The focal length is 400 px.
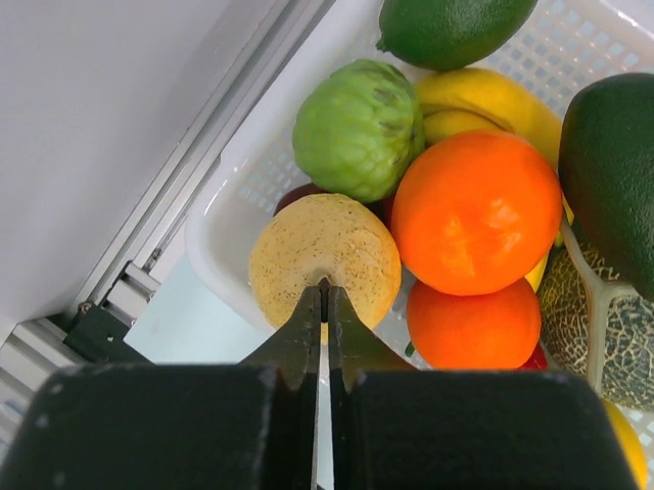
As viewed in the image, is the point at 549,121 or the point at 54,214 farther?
the point at 54,214

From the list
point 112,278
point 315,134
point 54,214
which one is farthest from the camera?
point 112,278

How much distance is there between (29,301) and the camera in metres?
0.325

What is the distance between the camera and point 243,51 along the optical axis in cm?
35.5

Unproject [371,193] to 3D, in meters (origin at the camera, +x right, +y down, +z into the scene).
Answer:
(0.022, -0.025, 0.212)

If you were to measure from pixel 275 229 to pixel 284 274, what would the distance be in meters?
0.021

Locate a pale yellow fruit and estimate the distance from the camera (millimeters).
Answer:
(325, 255), 154 millimeters

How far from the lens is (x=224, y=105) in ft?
1.168

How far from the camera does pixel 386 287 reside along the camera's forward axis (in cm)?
16.4

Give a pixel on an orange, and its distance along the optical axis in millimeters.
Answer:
(475,209), 179 millimeters

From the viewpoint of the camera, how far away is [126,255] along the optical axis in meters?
0.357

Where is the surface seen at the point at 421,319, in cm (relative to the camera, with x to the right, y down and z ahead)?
(5.2, 4.5, 22.9)

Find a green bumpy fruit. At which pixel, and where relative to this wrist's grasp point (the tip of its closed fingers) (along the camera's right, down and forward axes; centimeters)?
(358,128), offset (1.5, -7.1, 4.4)

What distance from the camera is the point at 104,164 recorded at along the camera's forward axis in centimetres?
29.9

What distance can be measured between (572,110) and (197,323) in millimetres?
295

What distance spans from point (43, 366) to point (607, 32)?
469 mm

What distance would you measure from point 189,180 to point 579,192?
0.299m

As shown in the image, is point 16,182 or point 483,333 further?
point 16,182

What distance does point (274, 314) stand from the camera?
0.515 feet

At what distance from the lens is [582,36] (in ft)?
0.752
